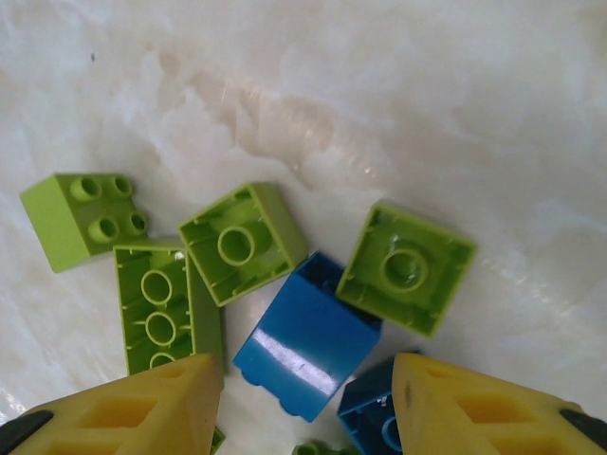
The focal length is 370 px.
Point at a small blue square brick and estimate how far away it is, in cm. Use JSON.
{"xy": [310, 340], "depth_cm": 11.1}
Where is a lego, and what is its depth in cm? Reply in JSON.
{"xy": [82, 213], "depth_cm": 13.1}
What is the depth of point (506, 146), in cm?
11.8
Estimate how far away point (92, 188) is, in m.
0.137
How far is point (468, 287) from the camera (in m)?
0.127
